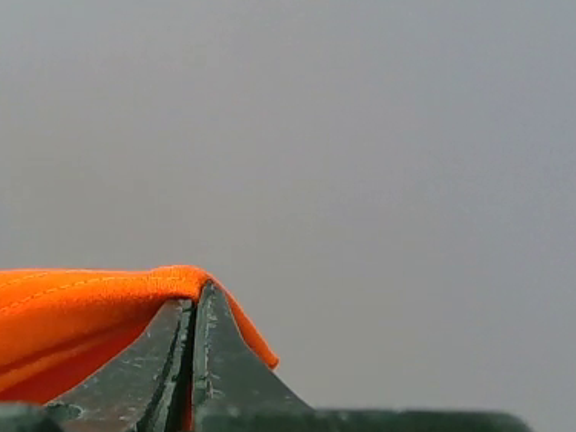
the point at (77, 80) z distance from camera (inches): 26.6
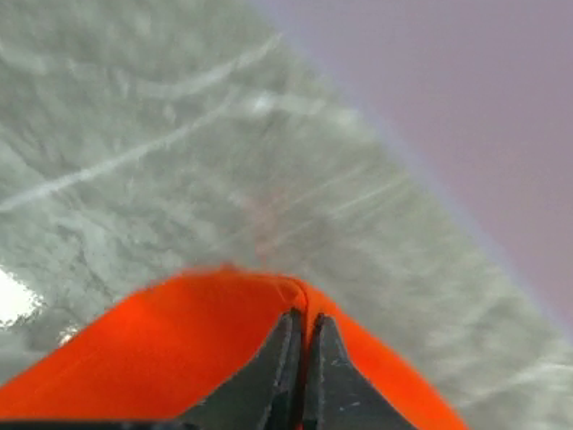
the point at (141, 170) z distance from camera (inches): 12.0
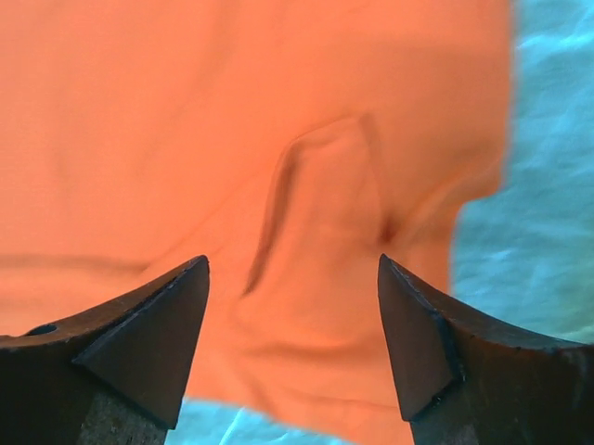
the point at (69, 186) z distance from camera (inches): 9.7
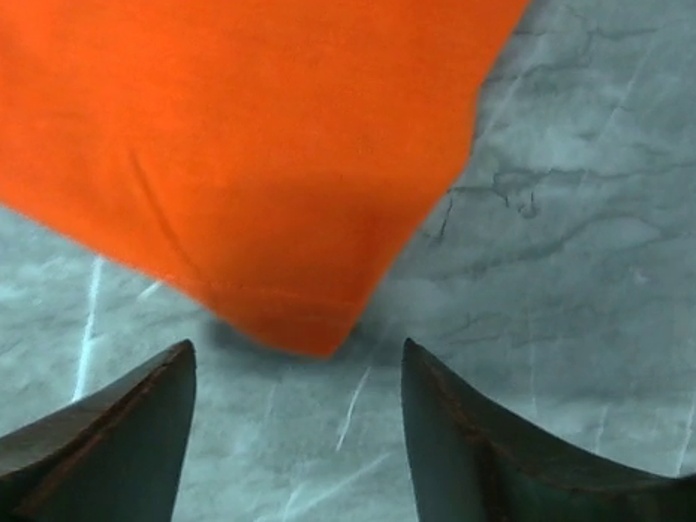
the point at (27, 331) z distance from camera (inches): 6.2
